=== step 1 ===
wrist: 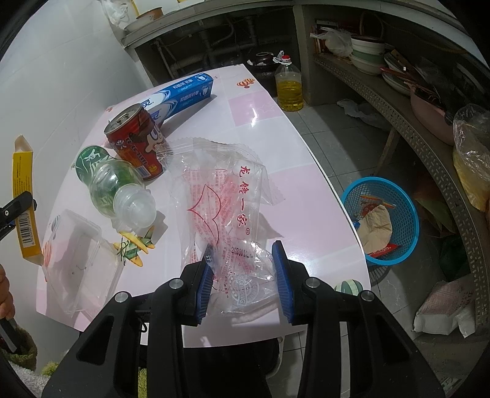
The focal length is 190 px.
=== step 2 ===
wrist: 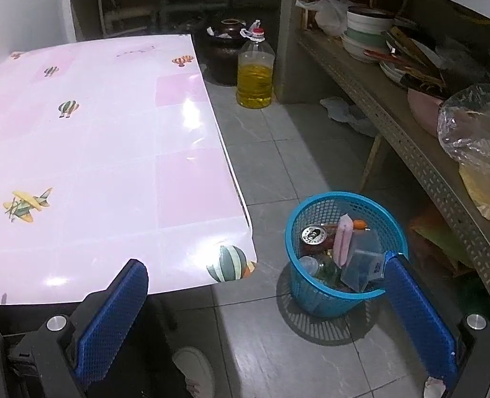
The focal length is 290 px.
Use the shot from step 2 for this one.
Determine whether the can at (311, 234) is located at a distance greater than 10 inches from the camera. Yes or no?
Yes.
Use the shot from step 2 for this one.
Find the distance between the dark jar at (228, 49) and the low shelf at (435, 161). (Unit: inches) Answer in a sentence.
Going straight from the dark jar at (228, 49) to the low shelf at (435, 161) covers 41.9 inches.
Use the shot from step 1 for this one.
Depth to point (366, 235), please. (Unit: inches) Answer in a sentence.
Relative to the camera, point (366, 235) sits at a depth of 19.2 inches.
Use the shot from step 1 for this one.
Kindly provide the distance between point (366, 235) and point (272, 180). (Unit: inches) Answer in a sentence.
Between point (366, 235) and point (272, 180), the distance is 19.0 inches.
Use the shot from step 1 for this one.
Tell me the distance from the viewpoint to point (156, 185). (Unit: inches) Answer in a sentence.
The camera is separated from point (156, 185) by 8.9 inches.
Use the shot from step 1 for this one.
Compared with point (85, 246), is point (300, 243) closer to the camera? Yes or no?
Yes.
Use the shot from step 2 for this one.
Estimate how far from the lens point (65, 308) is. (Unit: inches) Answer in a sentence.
The depth of point (65, 308) is 7.3 inches.
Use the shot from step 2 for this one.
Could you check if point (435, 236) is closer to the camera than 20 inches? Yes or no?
No.
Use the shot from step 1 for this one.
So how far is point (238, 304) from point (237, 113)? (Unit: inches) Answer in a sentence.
A string stretched from point (238, 304) to point (237, 113) would measure 10.4 inches.
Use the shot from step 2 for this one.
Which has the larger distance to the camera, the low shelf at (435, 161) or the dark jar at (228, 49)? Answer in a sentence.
Depth comparison of the low shelf at (435, 161) and the dark jar at (228, 49): the farther is the dark jar.
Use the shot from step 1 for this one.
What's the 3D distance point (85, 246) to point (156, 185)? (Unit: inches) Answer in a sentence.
The estimated distance from point (156, 185) to point (85, 246) is 6.1 inches.
